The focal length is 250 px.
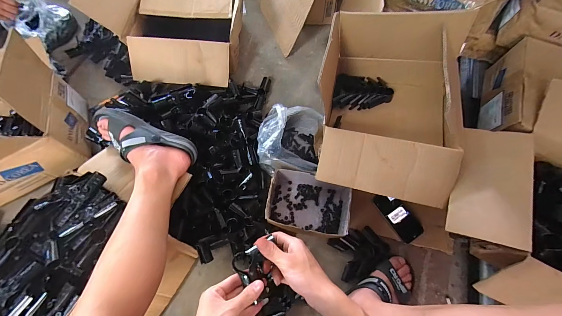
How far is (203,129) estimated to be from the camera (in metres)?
0.71

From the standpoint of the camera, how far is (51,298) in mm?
493

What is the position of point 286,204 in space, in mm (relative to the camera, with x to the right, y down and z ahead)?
(17, 136, 733)

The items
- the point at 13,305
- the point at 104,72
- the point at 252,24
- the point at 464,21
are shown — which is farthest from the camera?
the point at 252,24

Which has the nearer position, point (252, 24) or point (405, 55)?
point (405, 55)

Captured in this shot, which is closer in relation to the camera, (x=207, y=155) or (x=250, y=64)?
(x=207, y=155)

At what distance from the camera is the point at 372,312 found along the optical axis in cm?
52.0

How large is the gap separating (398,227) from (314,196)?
24.7 centimetres

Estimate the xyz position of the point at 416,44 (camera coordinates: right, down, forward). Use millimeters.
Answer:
(371, -310, 694)

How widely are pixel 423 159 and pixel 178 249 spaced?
620 millimetres

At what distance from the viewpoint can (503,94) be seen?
2.195ft

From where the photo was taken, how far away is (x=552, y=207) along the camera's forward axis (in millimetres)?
529

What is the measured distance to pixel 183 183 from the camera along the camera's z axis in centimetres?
61.8

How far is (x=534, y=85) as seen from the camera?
2.061 feet

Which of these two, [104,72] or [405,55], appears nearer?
[405,55]

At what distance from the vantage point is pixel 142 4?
2.810 ft

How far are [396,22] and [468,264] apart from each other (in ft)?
2.22

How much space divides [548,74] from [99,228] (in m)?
1.15

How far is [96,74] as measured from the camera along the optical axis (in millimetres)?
907

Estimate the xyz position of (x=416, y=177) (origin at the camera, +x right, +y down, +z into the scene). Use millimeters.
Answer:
(313, 45, 583)

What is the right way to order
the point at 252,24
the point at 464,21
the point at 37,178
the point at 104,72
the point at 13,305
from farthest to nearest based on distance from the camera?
the point at 252,24 > the point at 104,72 > the point at 37,178 > the point at 464,21 > the point at 13,305

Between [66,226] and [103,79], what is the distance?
58.0cm

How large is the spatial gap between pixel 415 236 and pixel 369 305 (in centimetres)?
27.0
